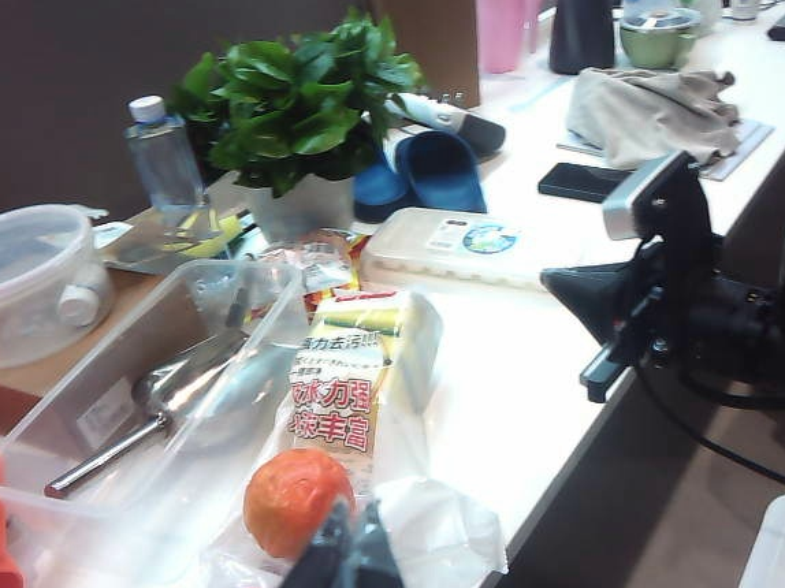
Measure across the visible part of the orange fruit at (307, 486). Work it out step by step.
True size ≈ 7.9 cm
Endpoints: (252, 534), (338, 460)
Size in pixels = sqrt((338 - 252)^2 + (534 - 460)^2) = 113 px
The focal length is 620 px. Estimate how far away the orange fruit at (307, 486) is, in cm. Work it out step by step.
Depth = focal length * true size / size in pixels = 620 * 7.9 / 113 = 43.3 cm
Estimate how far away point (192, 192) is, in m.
0.723
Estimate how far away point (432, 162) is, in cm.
91.0
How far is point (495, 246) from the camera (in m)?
0.716
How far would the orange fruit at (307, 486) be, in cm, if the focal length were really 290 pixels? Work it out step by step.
Depth = focal length * true size / size in pixels = 290 * 7.9 / 113 = 20.3 cm
